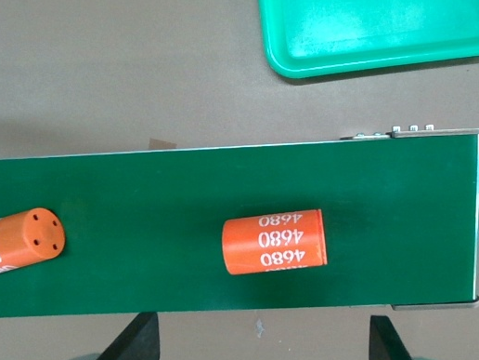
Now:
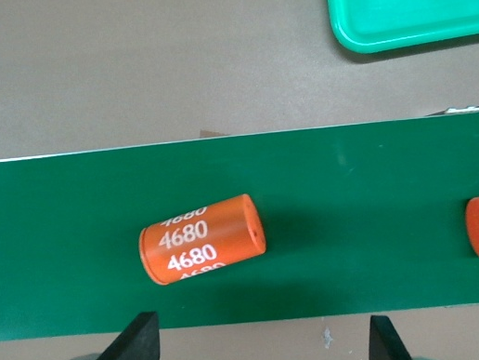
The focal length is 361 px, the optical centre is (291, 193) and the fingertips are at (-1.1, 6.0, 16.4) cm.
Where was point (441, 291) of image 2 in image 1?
[344, 293]
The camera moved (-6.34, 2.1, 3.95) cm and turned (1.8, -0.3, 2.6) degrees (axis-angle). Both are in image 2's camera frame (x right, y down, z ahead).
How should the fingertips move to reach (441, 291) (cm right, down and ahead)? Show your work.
Same point in image 1: (344, 293)
Lens distortion: small
Corrected for the turn = (344, 293) rotated by (-1.8, 0.3, -2.6) degrees = (351, 303)
Parallax in x = 351 - 441 = -90 px
Pixels from centre = 351 - 291 = 60 px
Depth = (focal length * move right - pixels from centre * move ahead) / parallax = (361 * (-6.34) - 60 * 3.95) / (-90) = (-2288.74 - 237) / (-90) = -2525.74 / (-90) = 28.1 cm
Right of the camera = (x - centre x) * depth / focal length = (441 - 291) * 28.1 / 361 = 11.7 cm
Down from the camera = (y - centre y) * depth / focal length = (291 - 193) * 28.1 / 361 = 7.6 cm
From the fingertips = (right, down, depth) - fingertips = (11.7, 7.6, 28.1) - (-1.1, 6.0, 16.4) = (12.8, 1.6, 11.7) cm
Would the fingertips close on that exact spot? no
